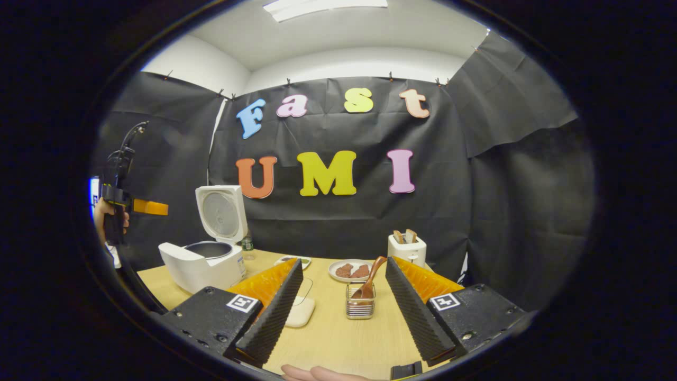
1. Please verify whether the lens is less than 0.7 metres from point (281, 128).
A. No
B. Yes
A
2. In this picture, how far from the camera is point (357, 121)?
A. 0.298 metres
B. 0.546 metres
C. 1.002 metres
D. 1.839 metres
C
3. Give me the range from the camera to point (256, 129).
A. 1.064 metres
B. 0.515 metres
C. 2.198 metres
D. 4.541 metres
A
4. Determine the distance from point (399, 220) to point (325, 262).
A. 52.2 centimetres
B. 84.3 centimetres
A
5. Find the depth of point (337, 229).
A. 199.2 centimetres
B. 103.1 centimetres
B
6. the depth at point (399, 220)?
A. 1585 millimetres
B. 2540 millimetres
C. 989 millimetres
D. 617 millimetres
C
